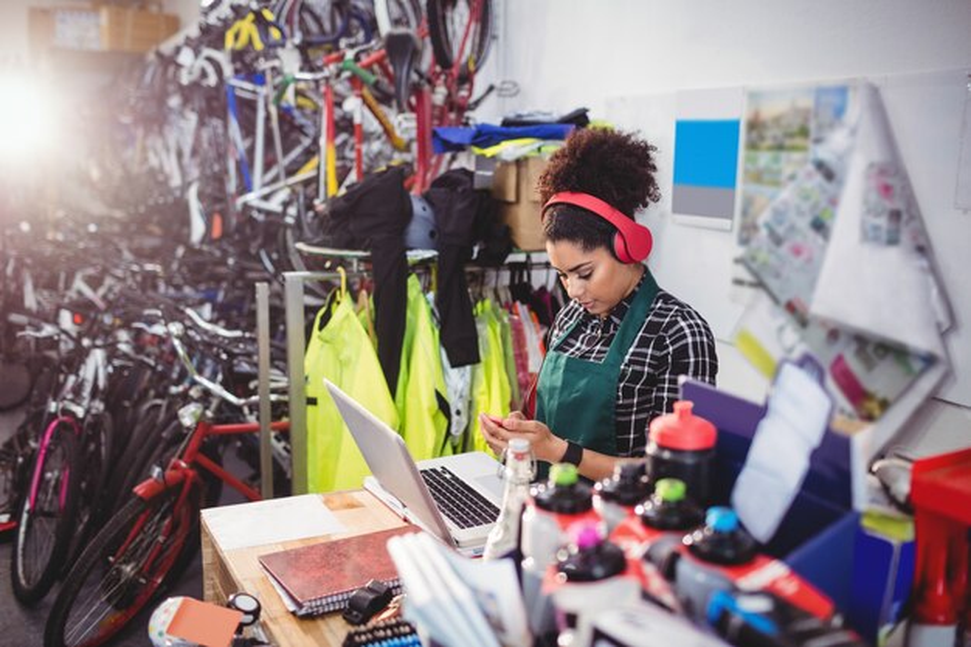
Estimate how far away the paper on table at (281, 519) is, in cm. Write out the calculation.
Edge pixels: (207, 531), (334, 513)
True size ≈ 26.4 cm
Size in pixels = √((334 - 207)² + (531 - 513)²) = 128 px
Focal length ≈ 850 px
Distance from the camera = focal length × true size / size in pixels = 850 × 26.4 / 128 = 175.3 cm
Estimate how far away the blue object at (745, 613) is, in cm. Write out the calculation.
Edge pixels: (706, 615), (778, 628)
True size ≈ 6.5 cm
Size in pixels = √((778 - 706)² + (628 - 615)²) = 73 px
Distance from the camera = focal length × true size / size in pixels = 850 × 6.5 / 73 = 75.7 cm
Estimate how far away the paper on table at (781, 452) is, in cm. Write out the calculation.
Edge pixels: (815, 366), (750, 534)
True size ≈ 19.6 cm
Size in pixels = √((815 - 750)² + (534 - 366)²) = 180 px
Distance from the camera = focal length × true size / size in pixels = 850 × 19.6 / 180 = 92.6 cm
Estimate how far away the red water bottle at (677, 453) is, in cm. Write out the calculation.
Edge pixels: (681, 400), (704, 507)
True size ≈ 12.9 cm
Size in pixels = √((704 - 681)² + (507 - 400)²) = 109 px
Distance from the camera = focal length × true size / size in pixels = 850 × 12.9 / 109 = 100.6 cm
